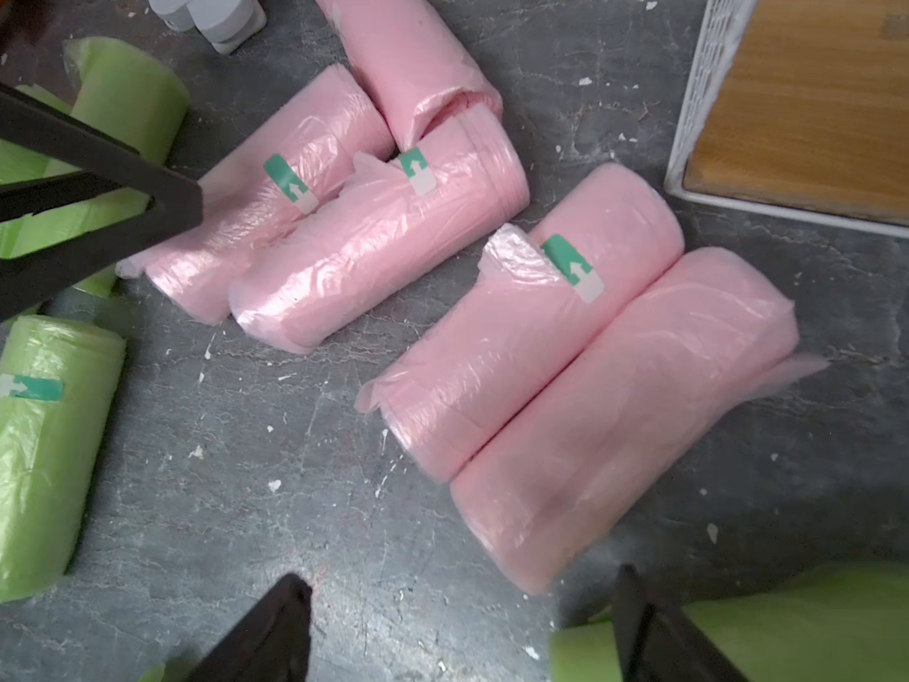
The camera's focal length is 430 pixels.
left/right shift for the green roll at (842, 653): right by 11.3 cm
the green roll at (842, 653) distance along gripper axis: 1.7 cm
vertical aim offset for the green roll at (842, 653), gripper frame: down by 4.8 cm
